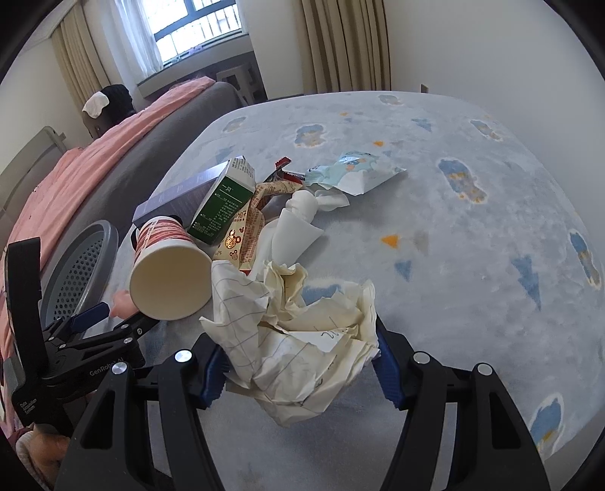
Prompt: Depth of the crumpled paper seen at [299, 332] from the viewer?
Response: About 8.7 centimetres from the camera.

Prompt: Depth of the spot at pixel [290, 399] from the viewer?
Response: About 7.6 centimetres from the camera.

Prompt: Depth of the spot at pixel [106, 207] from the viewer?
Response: About 40.5 centimetres from the camera.

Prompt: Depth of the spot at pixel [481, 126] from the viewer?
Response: About 30.1 centimetres from the camera.

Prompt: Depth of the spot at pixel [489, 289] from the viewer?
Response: About 14.3 centimetres from the camera.

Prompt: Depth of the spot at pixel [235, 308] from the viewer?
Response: About 8.2 centimetres from the camera.

